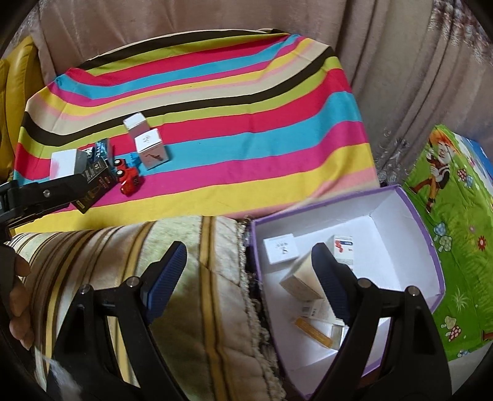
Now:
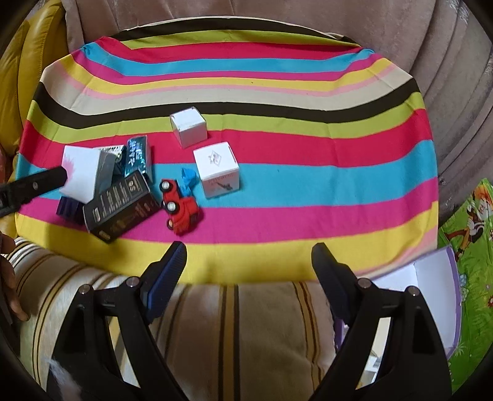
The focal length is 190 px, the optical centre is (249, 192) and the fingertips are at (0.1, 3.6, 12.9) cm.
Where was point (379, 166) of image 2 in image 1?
[294, 125]
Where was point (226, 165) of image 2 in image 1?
[153, 141]
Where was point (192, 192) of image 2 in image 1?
[137, 167]
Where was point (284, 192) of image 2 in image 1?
[203, 156]
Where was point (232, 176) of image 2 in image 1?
[158, 147]
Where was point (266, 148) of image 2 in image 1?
[193, 130]
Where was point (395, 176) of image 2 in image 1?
[310, 130]
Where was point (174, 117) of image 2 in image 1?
[125, 121]
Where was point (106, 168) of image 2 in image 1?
[81, 161]
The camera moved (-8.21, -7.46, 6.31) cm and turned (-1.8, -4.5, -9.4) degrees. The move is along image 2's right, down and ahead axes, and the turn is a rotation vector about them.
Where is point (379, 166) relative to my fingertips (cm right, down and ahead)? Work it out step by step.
Match in image 1: (294, 125)
Lens distortion: too large to triangulate
Estimated depth ~ 25.3 cm
Right of the camera ~ 20.9 cm
Down from the camera ~ -4.2 cm
From the fingertips = (right, down, depth) - fingertips = (20.9, -4.2, 25.3) - (0.1, 3.6, 12.9) = (20.8, -7.8, 12.4) cm
Between the fingers? no
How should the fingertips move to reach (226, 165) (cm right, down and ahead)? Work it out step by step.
Match in image 1: (153, 141)
Lens distortion: too large to triangulate
Estimated depth ~ 18.6 cm
Right of the camera = (x - centre x) * depth / focal length = (226 - 249) * 18.6 / 190 = -2.3 cm
Down from the camera = (y - centre y) * depth / focal length = (165 - 192) * 18.6 / 190 = -2.6 cm
From the fingertips = (right, down, depth) - fingertips = (-2.3, -2.6, 18.6) - (0.1, 3.6, 12.9) = (-2.4, -6.2, 5.7) cm
Between the fingers? no
